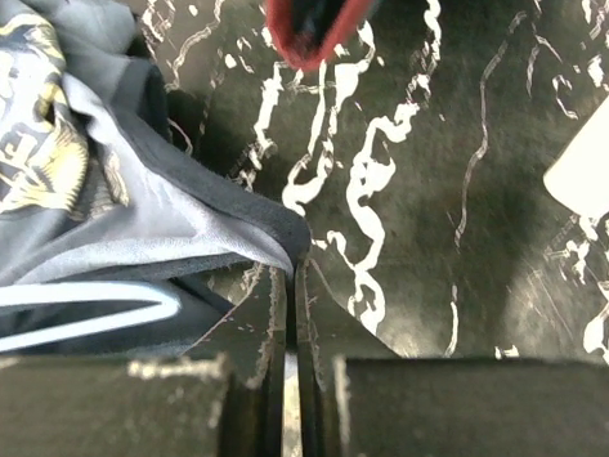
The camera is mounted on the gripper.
[request] Who's farther from the camera here, the surface at (130, 134) or the surface at (589, 57)? Return JSON.
[reply] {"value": "surface at (589, 57)"}
[request] Of the surface at (459, 328) and the surface at (169, 92), which has the smaller depth? Return JSON.
[reply] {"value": "surface at (459, 328)"}
[request] What's the spatial distance between the surface at (589, 57) and the surface at (130, 134) in metres? Return JSON.
[reply] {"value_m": 0.233}
[request] depth from camera for the surface at (76, 90)
Report lengths in metres. Return JSON.
[reply] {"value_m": 0.255}
[request] I'd like the distance from the camera to the surface at (562, 135). Report lengths in metres. Return JSON.
[reply] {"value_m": 0.262}
[request] Distance of the surface at (483, 229) from the lens in metres? Return JSON.
[reply] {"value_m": 0.272}
